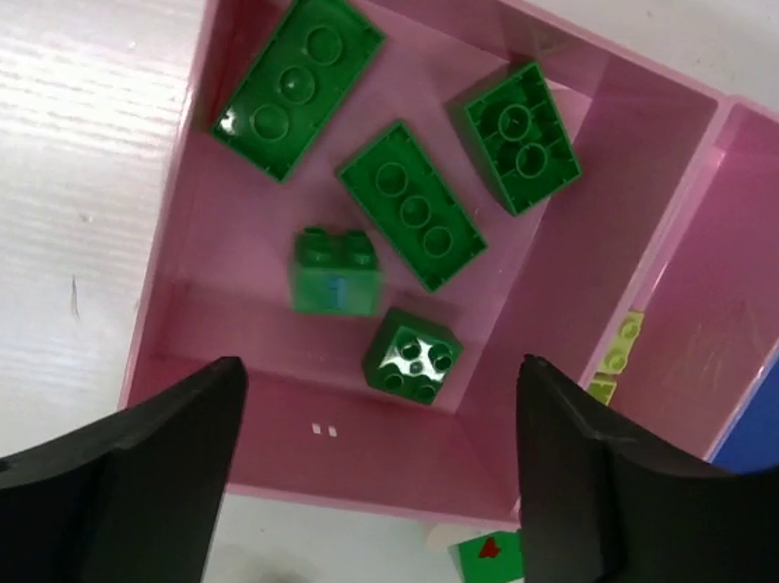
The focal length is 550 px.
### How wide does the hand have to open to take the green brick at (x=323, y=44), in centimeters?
3.1

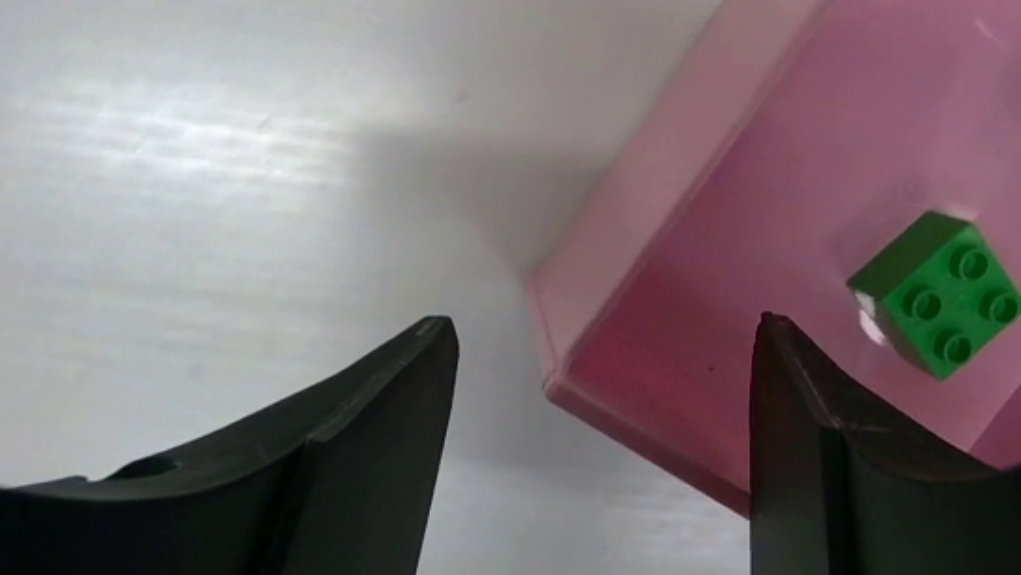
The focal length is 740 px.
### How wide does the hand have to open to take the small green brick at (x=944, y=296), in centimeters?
3.4

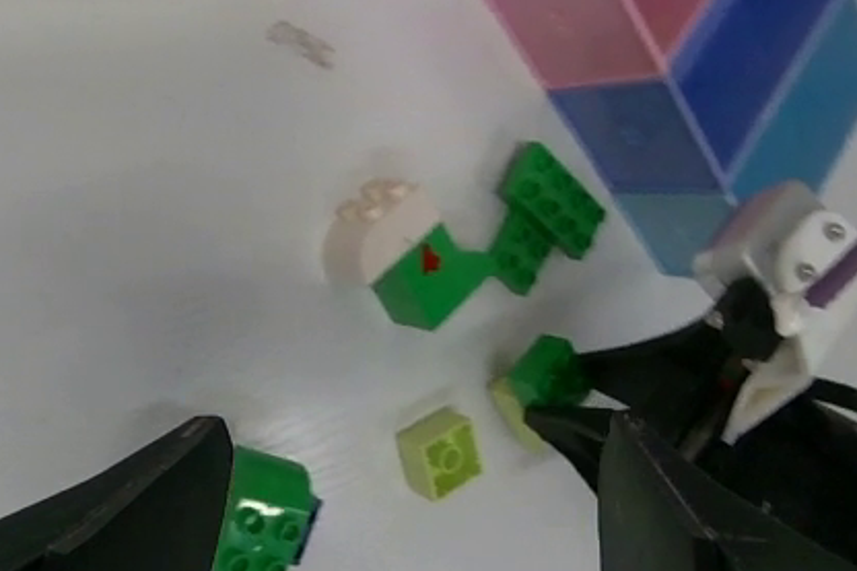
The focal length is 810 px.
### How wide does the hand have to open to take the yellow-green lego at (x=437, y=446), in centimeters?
3.9

